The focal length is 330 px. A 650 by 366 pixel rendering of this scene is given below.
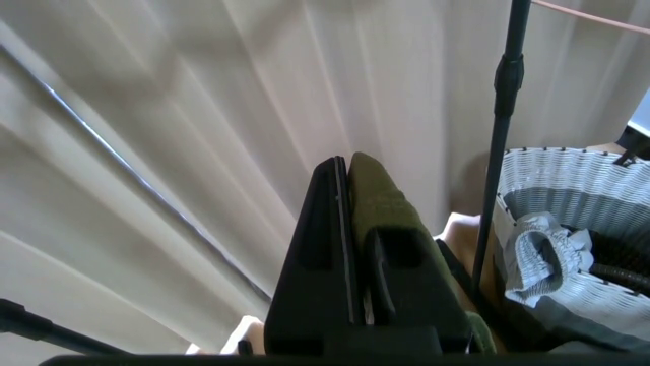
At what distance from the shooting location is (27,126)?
0.496m

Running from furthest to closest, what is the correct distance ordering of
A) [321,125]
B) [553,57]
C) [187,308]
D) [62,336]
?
[187,308], [553,57], [321,125], [62,336]

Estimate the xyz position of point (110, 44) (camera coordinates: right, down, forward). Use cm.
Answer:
(-31.7, -20.1, 49.3)

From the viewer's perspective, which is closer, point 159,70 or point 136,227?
point 159,70

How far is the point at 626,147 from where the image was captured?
1216mm

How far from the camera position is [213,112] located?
55.5 cm

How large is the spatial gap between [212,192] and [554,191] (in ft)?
2.805

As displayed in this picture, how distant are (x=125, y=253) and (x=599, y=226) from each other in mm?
1191

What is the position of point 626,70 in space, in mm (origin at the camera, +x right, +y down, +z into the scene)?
(893, -319, 976)

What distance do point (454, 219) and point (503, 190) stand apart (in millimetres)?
328

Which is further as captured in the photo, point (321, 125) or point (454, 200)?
point (454, 200)

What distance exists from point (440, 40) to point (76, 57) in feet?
1.967

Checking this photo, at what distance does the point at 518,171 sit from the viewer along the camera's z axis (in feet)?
2.741

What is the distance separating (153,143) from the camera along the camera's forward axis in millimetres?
584

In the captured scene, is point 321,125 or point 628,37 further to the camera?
point 628,37

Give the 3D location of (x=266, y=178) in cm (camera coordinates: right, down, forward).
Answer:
(-11.8, -0.3, 70.1)

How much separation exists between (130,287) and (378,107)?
732 mm

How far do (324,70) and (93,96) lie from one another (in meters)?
0.355

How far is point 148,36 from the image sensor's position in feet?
1.547

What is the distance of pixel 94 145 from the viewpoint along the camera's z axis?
0.514 metres

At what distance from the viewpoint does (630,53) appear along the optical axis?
3.032ft

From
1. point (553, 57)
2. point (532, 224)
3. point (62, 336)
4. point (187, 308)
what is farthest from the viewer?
point (187, 308)

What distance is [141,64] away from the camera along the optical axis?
21.13 inches
